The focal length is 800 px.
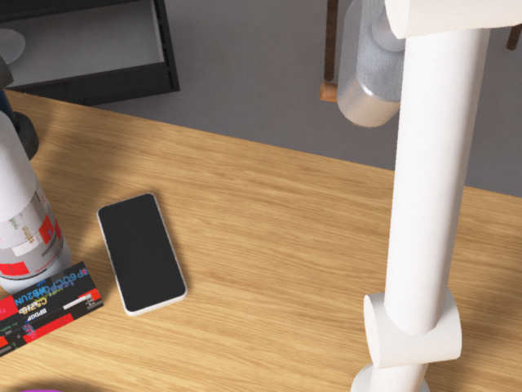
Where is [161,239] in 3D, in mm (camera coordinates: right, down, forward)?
(-117, 51, 940)

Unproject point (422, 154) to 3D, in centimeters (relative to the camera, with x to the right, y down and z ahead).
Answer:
(10.1, -2.6, 50.2)

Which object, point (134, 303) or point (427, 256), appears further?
point (134, 303)

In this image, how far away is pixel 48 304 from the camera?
864 mm

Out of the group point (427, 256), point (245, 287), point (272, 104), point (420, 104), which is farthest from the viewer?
point (272, 104)

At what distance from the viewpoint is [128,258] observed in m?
0.927

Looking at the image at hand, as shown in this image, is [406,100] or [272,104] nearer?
[406,100]

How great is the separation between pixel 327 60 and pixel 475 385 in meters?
1.456

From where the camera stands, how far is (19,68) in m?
1.933

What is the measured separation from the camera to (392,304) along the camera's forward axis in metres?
0.621

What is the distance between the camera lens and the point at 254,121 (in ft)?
7.129

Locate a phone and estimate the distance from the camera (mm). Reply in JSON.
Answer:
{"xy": [141, 254], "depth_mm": 929}

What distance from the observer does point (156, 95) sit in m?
2.236

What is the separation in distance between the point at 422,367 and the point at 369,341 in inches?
2.03

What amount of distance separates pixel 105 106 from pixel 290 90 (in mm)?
517

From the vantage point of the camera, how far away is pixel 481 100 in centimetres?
218.6

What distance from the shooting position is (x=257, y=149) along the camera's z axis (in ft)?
3.348

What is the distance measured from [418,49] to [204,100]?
70.65 inches
